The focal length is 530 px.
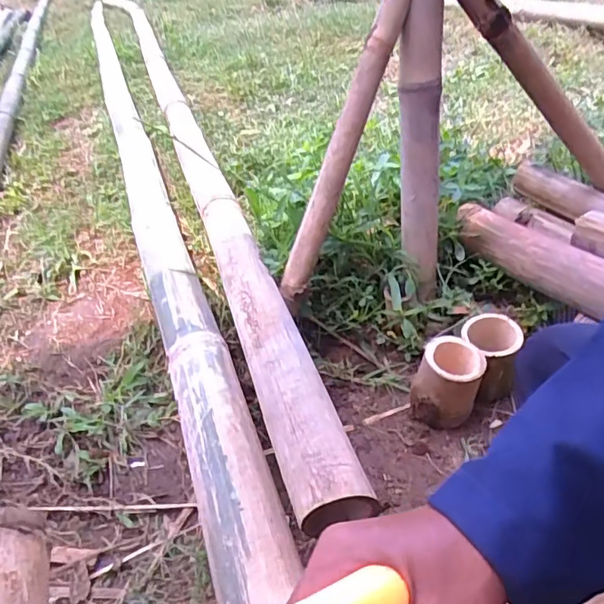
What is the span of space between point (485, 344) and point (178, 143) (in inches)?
35.97

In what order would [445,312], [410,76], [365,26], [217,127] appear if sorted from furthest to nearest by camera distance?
[365,26] > [217,127] > [445,312] > [410,76]

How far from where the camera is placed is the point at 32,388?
796 millimetres

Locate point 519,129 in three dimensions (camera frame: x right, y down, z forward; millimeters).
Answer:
(527, -418, 1278)

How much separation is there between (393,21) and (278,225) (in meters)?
0.340

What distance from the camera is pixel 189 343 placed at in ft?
2.228

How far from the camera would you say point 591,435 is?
26.0 cm

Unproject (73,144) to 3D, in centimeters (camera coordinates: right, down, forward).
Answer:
(-65.4, -45.1, 151.3)

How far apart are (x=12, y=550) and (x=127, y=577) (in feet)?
0.825

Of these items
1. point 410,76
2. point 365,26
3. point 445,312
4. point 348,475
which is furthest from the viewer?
point 365,26

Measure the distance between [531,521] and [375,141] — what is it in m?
1.039

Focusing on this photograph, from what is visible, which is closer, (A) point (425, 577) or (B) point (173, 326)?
(A) point (425, 577)

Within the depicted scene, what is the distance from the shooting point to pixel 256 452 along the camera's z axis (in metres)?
0.557

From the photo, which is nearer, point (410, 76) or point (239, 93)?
point (410, 76)

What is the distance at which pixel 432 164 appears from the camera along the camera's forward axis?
2.497 feet

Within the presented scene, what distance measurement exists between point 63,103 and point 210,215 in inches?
49.35

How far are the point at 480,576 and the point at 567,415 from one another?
94mm

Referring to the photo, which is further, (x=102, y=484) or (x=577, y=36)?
(x=577, y=36)

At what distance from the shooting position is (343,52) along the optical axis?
185.7cm

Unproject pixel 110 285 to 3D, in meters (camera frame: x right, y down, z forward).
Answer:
(-0.345, -0.029, 0.949)

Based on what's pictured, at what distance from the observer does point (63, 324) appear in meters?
0.883

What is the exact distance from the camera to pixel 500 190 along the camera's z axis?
101.2 cm

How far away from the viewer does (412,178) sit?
765 mm
